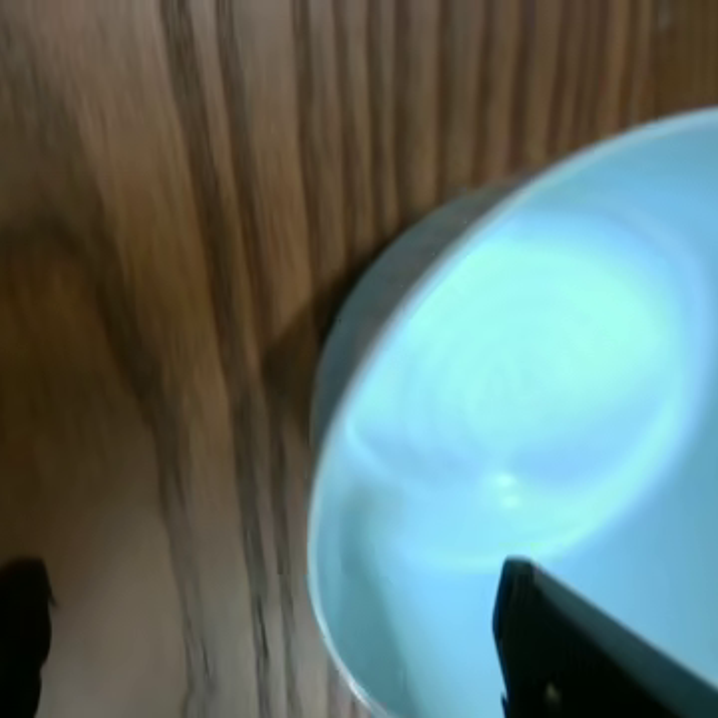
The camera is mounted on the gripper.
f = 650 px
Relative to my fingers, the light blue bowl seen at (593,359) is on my right.
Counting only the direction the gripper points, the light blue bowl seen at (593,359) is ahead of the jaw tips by 6.4 cm.
